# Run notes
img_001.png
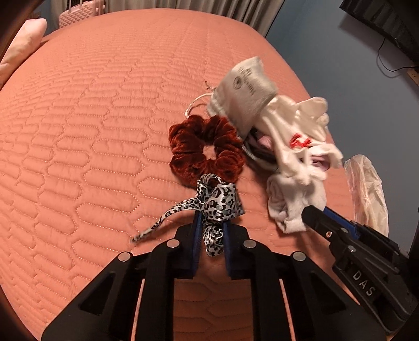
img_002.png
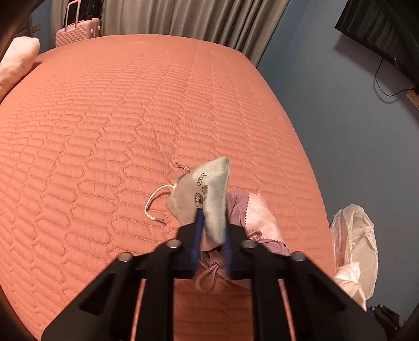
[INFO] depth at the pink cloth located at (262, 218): 7 in
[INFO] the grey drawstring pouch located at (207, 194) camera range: 5 in
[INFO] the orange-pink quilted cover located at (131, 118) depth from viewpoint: 10 in
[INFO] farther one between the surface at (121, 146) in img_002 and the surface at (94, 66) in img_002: the surface at (94, 66) in img_002
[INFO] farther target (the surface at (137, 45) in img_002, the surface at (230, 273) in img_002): the surface at (137, 45) in img_002
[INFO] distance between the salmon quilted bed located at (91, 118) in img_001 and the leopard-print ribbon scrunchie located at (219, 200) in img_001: 7 in
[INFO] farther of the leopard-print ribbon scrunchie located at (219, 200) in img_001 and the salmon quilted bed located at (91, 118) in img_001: the salmon quilted bed
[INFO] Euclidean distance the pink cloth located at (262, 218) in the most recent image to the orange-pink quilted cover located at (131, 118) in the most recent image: 10 in
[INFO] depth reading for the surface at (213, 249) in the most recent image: 6 in
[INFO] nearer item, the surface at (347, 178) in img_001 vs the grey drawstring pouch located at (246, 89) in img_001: the grey drawstring pouch located at (246, 89) in img_001
